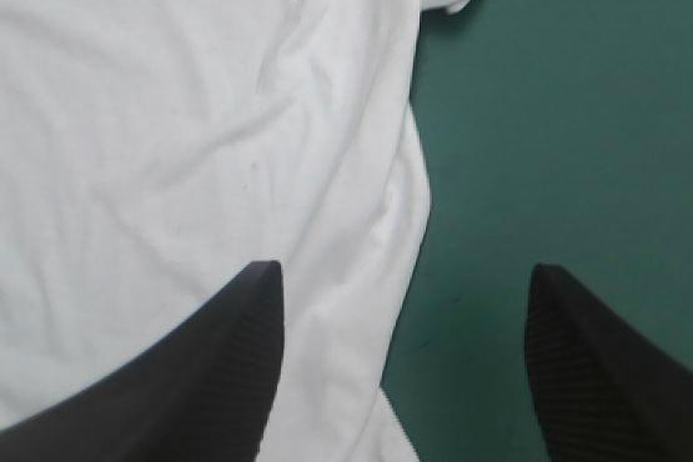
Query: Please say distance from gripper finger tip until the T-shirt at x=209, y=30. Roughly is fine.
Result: 34 cm
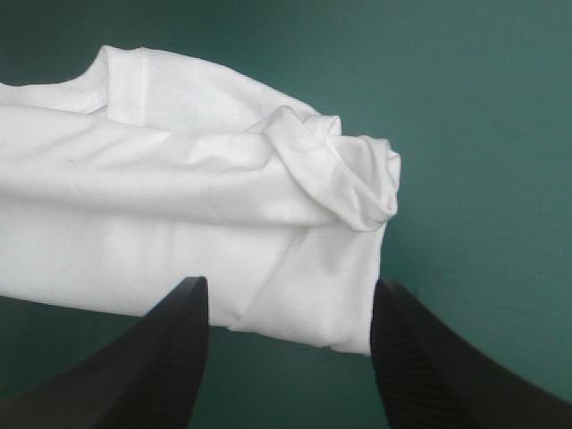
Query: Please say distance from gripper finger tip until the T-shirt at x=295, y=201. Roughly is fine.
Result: 10 cm
